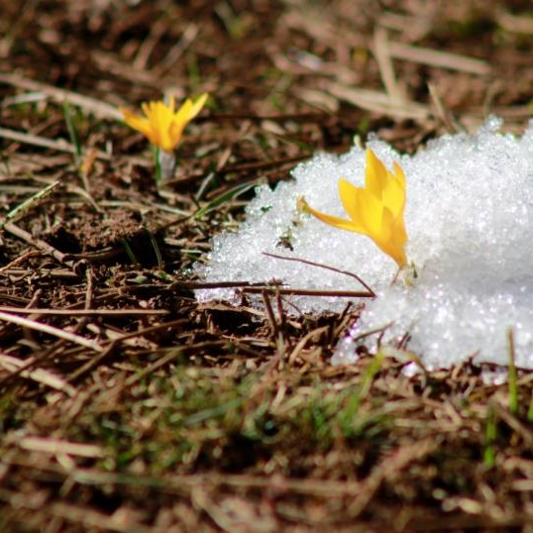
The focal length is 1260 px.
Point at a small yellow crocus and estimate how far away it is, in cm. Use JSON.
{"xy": [373, 208], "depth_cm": 38.0}
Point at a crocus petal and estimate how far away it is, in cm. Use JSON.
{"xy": [332, 219], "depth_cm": 38.0}
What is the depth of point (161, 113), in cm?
46.0
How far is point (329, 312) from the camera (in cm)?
40.5
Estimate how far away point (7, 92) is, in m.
0.560
